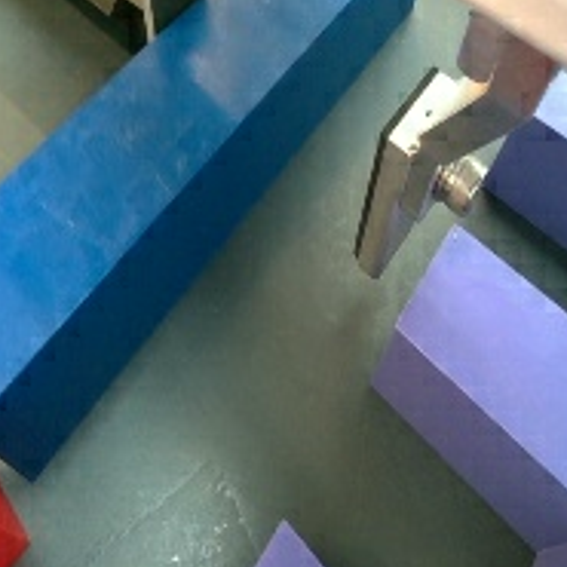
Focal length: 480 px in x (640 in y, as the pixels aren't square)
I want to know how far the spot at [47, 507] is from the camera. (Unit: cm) ~12.5 cm
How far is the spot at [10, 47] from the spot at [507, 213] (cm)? ~20.0 cm
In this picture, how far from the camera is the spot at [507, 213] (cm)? ~17.1 cm
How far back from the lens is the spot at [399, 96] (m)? ~0.188 m
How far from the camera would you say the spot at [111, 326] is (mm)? ~123 mm
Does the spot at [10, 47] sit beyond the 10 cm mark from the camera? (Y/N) Y
